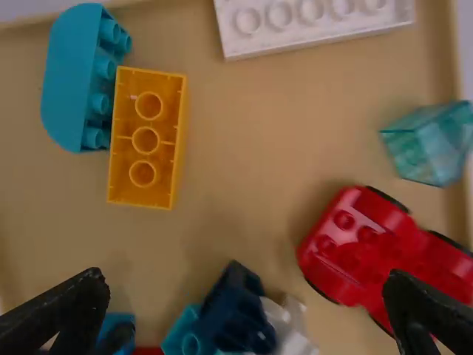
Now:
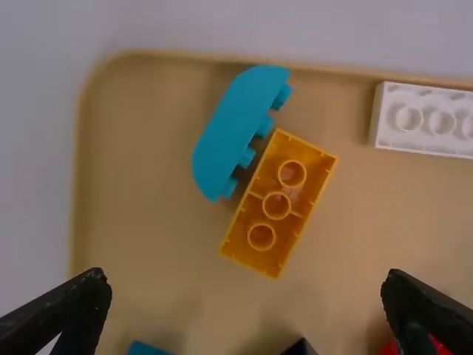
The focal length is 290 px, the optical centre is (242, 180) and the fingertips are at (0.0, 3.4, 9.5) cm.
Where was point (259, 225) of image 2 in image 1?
[136, 163]
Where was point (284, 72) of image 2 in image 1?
[97, 6]
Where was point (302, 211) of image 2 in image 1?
[171, 138]
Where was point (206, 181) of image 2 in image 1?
[63, 136]
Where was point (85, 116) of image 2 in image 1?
out of view
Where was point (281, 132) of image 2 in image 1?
[123, 68]
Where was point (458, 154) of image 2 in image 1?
[309, 40]
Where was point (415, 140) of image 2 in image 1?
[264, 39]
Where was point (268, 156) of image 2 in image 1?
[120, 95]
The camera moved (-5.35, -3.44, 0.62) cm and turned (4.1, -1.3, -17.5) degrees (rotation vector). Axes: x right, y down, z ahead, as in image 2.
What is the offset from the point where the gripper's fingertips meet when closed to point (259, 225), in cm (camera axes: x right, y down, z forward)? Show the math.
Same point in image 1: (136, 163)
Lens distortion: small
Without the rotation = (136, 163) rotated by (-4.1, 1.3, 17.5) degrees = (151, 154)
Shift in x = 151 − 259 = -108 px
Pixels from centre = 151 − 242 = -91 px
Depth = (focal length × move right − pixels from centre × move ahead) ÷ shift = (290 × (-5.35) − (-91) × 0.62) ÷ (-108) = (-1551.5 − (-56.42)) ÷ (-108) = -1495.08 ÷ (-108) = 13.8 cm
Right of the camera = (x − centre x) × depth ÷ focal length = (259 − 242) × 13.8 ÷ 290 = 0.8 cm
Down from the camera = (y − centre y) × depth ÷ focal length = (225 − 180) × 13.8 ÷ 290 = 2.1 cm
From the fingertips = (right, down, depth) − fingertips = (0.8, 2.1, 13.8) − (0.0, 3.4, 9.5) = (0.8, -1.3, 4.3) cm
Between the fingers? no
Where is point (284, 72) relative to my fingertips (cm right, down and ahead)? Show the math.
Same point in image 1: (97, 6)
Lens distortion: small
Without the rotation = (97, 6) rotated by (-4.1, 1.3, 17.5) degrees = (164, 2)
Shift in x = 164 − 284 = -120 px
Pixels from centre = 164 − 242 = -78 px
Depth = (focal length × move right − pixels from centre × move ahead) ÷ shift = (290 × (-5.35) − (-78) × 0.62) ÷ (-120) = (-1551.5 − (-48.36)) ÷ (-120) = -1503.14 ÷ (-120) = 12.5 cm
Right of the camera = (x − centre x) × depth ÷ focal length = (284 − 242) × 12.5 ÷ 290 = 1.8 cm
Down from the camera = (y − centre y) × depth ÷ focal length = (72 − 180) × 12.5 ÷ 290 = -4.7 cm
From the fingertips = (right, down, depth) − fingertips = (1.8, -4.7, 12.5) − (0.0, 3.4, 9.5) = (1.8, -8.1, 3.0) cm
Between the fingers? no
